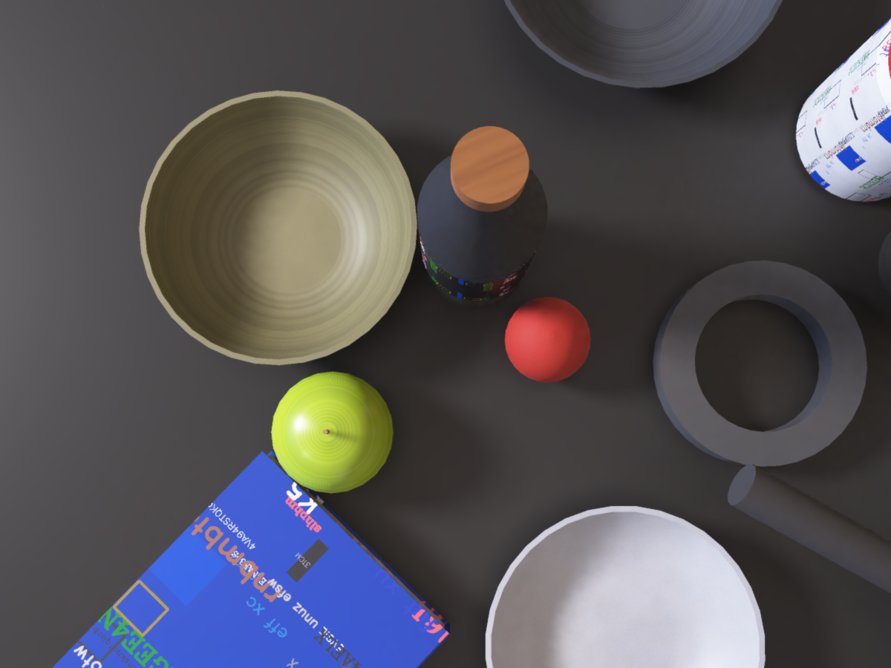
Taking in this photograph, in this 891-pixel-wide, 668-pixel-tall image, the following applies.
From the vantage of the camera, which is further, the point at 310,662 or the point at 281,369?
the point at 281,369

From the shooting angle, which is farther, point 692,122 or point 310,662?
point 692,122

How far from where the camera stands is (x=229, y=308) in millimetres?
666

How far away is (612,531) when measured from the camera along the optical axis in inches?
25.71

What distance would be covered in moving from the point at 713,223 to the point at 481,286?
0.179m

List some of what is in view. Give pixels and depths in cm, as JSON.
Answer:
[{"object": "bottle", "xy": [481, 219], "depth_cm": 48.5}]

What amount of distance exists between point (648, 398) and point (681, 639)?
0.135 m

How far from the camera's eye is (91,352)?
0.678 m

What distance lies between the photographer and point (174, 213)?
2.161ft

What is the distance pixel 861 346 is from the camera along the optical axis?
0.654 m

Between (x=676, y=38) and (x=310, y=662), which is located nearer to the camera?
(x=310, y=662)

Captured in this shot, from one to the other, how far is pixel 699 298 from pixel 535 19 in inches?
7.15

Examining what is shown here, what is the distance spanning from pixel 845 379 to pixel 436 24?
1.011 feet

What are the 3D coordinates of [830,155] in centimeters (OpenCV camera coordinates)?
(20.8, -9.7, 64.2)

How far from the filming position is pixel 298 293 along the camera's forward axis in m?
0.677

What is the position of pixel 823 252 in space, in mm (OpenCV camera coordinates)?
(218, -47, 683)

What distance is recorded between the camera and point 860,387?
0.652 metres

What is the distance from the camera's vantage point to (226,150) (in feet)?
2.187
